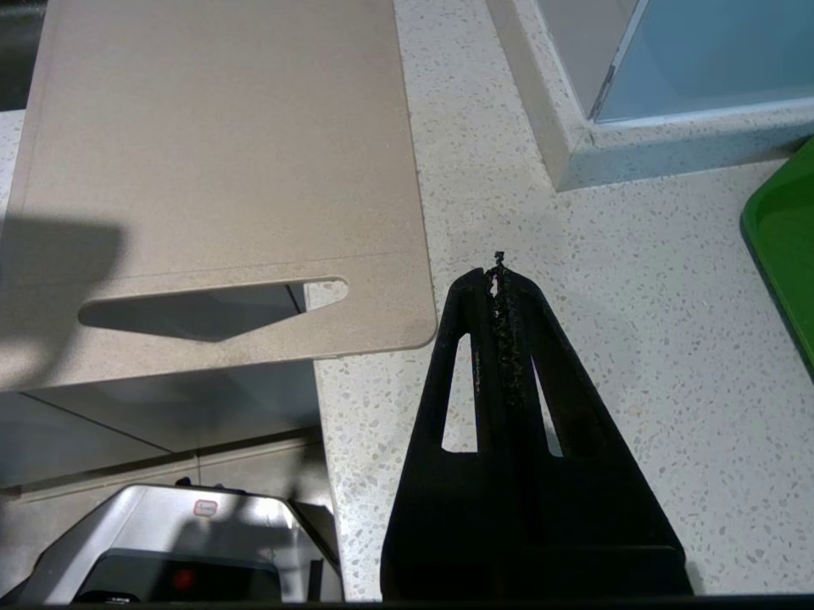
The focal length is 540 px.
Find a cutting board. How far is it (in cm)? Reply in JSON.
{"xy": [214, 176], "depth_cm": 33.3}
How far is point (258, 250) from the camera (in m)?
0.314
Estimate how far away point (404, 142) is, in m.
0.357
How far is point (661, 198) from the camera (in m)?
0.358
